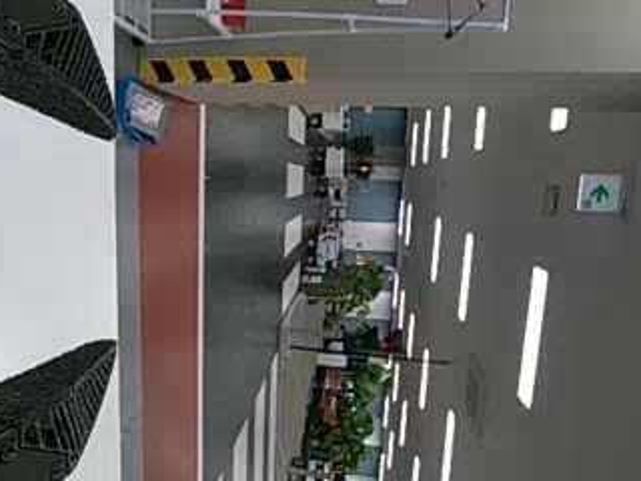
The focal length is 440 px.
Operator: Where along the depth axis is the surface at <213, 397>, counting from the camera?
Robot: Looks like 367.7 centimetres.
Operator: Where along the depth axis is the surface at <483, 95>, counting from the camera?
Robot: Looks like 228.0 centimetres.
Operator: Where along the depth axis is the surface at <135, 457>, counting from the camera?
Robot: Looks like 230.9 centimetres.
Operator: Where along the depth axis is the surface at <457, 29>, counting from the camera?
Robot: Looks like 155.4 centimetres.
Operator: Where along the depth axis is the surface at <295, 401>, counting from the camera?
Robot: Looks like 865.2 centimetres.
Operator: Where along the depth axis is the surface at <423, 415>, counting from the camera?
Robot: Looks like 851.4 centimetres.
